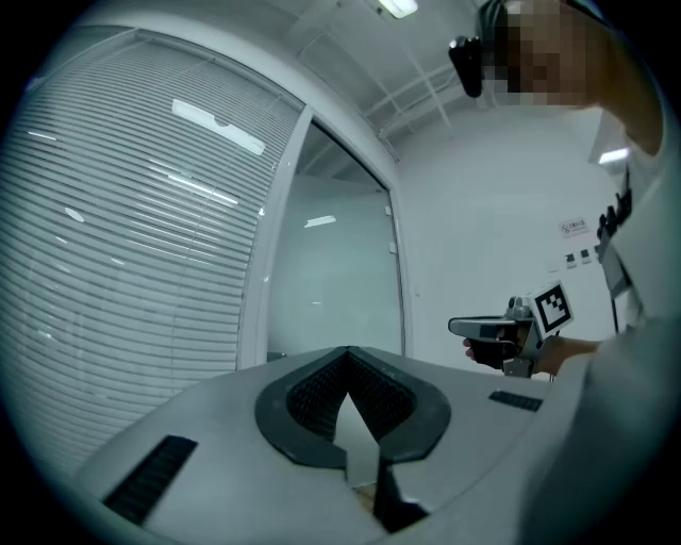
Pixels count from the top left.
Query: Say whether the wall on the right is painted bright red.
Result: No, the wall on the right is white or pale grey.
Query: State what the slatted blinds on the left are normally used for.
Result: Blinds are normally used to control light and give privacy.
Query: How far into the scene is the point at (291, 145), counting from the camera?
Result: 21.1 in
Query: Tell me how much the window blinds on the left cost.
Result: The photo doesn't show what the blinds cost, so I can't tell.
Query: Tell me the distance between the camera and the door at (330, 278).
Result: 24.8 in
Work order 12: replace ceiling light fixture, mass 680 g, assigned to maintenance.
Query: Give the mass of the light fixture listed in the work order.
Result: The work order lists the light fixture's mass as 680 g.
